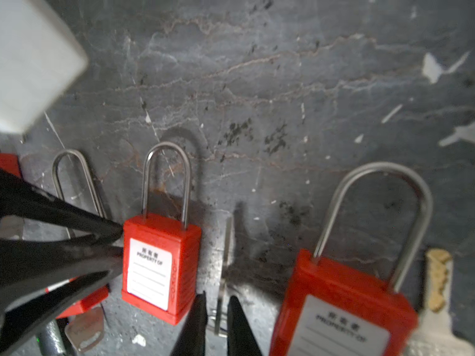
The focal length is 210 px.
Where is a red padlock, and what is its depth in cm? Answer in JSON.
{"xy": [162, 241], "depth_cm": 10.3}
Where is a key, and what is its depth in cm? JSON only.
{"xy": [437, 351], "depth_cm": 8.0}
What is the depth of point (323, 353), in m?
0.08
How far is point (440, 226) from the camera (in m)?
0.08
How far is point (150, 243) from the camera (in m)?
0.11
